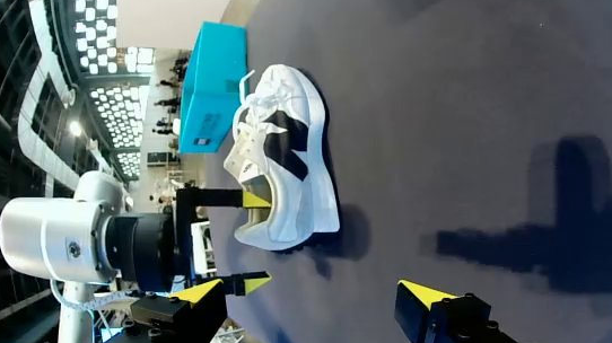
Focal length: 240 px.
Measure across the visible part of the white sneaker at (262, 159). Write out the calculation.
Physical size ≈ 13.7 cm
Opposite edges: (223, 164), (322, 152)
Apparent size = √((322 - 223)² + (164 - 152)²) = 100 px
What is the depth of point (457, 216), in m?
0.179
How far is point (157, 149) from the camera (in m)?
6.142
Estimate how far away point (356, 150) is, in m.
0.276
